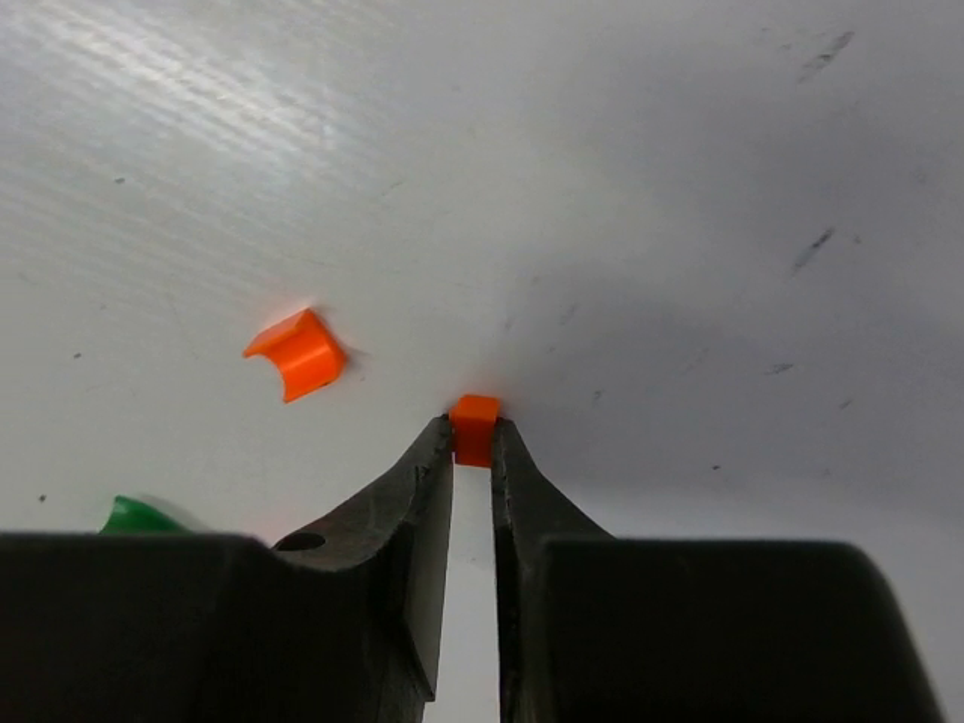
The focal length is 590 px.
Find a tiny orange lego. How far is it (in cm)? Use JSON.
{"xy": [476, 419], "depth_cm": 14.1}
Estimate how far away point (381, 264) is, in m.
0.128
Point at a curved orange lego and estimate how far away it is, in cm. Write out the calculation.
Location: (297, 354)
Opposite edges: (273, 323), (324, 386)
Span in pixels = √((324 − 273)² + (386 − 323)²) = 81 px
Actual span ≈ 1.9 cm
Depth = focal length × actual span ÷ span in pixels = 590 × 1.9 ÷ 81 = 13.8 cm
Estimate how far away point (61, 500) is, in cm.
17.6
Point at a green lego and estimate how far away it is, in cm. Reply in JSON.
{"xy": [136, 517], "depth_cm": 17.3}
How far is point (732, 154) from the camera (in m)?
0.111
